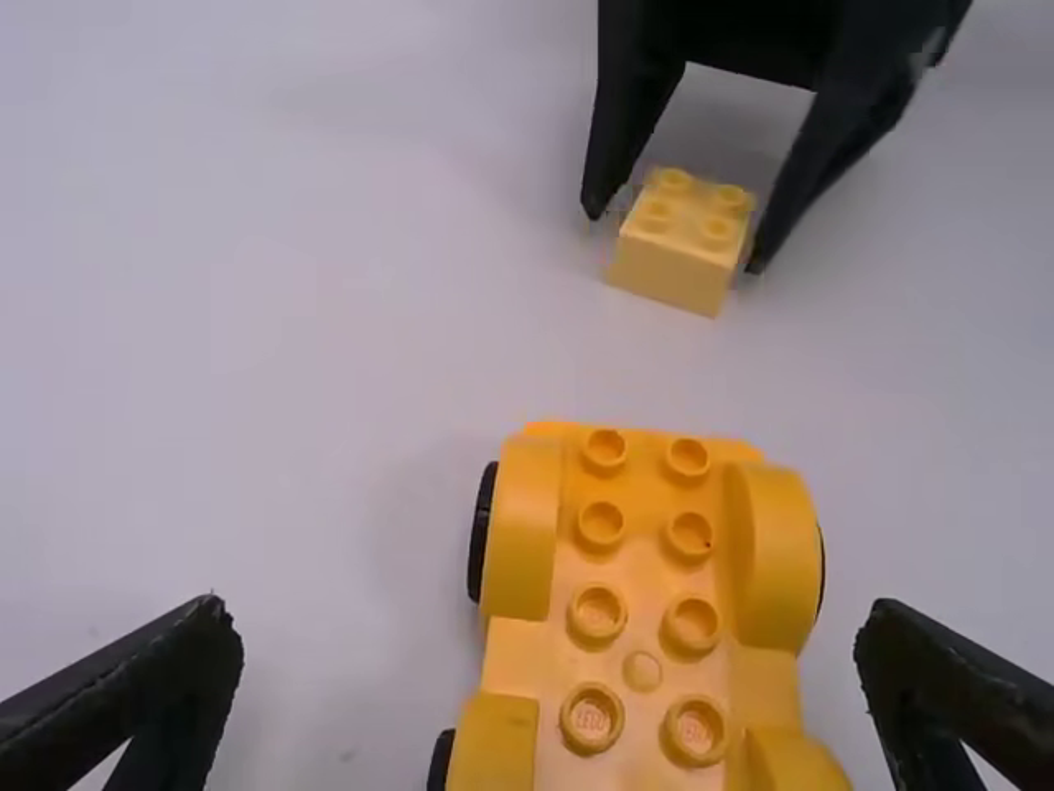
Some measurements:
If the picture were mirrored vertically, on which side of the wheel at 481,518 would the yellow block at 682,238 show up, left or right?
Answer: Right
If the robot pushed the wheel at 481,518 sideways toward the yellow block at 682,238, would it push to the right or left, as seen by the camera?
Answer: Right
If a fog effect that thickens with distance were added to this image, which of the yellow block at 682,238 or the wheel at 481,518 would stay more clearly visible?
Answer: The wheel
